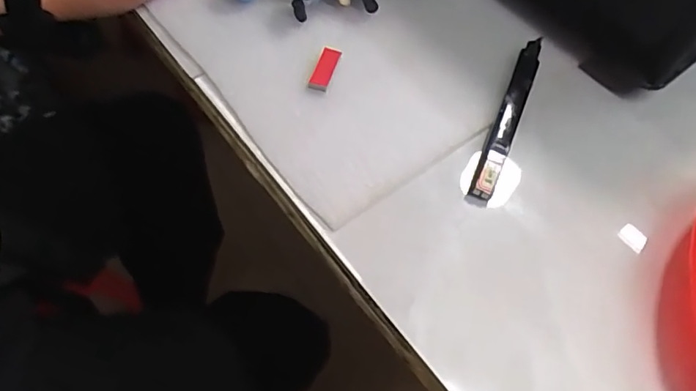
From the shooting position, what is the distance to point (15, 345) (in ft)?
1.316

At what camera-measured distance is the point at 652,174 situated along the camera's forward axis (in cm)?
33.5

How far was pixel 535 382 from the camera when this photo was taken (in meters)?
0.266

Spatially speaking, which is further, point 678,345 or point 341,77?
point 341,77

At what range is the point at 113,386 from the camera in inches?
16.13

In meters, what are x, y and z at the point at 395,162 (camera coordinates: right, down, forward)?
(0.030, -0.021, 0.324)

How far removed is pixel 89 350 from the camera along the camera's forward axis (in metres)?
0.412

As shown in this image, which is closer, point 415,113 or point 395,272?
point 395,272

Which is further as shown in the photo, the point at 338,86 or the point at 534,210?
the point at 338,86

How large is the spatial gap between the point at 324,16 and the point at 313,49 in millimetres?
37

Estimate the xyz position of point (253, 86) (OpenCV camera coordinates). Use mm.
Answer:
(-63, -72, 345)

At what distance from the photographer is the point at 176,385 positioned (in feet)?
1.356

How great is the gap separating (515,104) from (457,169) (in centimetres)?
6.5

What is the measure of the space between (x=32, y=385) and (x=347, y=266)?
0.281 metres

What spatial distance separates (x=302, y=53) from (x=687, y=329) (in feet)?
0.952

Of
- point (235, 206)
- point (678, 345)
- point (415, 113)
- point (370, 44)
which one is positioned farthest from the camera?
point (235, 206)

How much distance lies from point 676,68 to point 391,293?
0.835ft

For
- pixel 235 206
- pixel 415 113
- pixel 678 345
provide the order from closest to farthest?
1. pixel 678 345
2. pixel 415 113
3. pixel 235 206

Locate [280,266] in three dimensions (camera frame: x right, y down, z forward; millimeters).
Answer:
(-131, 138, 1011)

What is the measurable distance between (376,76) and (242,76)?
92mm

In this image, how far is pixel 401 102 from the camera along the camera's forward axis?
34.6 cm

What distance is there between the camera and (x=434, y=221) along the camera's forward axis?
308 millimetres

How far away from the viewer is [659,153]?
347 mm
